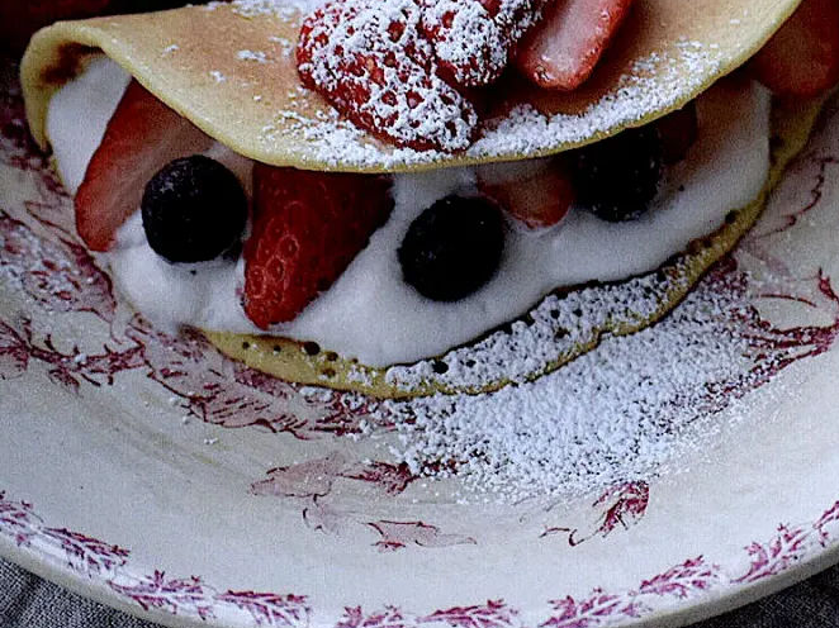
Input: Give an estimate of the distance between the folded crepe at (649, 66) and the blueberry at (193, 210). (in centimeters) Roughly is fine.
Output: 8 centimetres.
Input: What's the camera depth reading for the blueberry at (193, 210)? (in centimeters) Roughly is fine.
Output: 37 centimetres.
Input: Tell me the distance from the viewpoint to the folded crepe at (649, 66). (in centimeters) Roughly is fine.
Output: 37 centimetres.
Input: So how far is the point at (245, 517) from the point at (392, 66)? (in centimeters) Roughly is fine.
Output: 8 centimetres.
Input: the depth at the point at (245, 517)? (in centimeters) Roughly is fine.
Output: 34 centimetres.
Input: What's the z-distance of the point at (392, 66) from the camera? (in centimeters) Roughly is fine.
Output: 36 centimetres.
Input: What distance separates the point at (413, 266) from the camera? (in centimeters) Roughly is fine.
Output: 38 centimetres.
